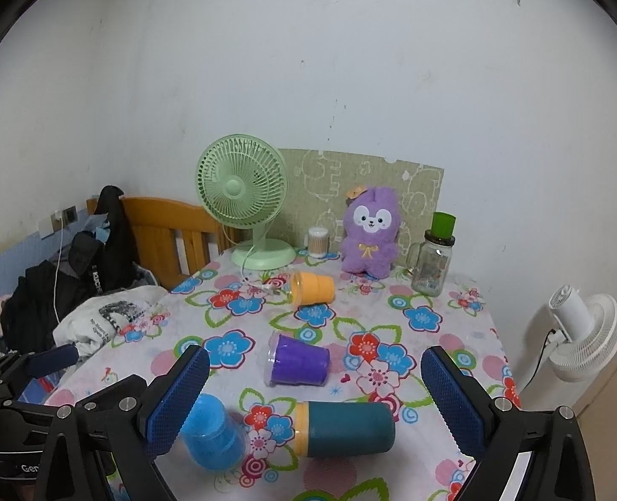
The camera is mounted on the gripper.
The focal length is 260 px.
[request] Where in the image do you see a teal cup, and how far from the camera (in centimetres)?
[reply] 344,428, 21.7 cm
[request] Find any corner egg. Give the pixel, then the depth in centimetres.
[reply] I don't see the corner egg anywhere in the frame.
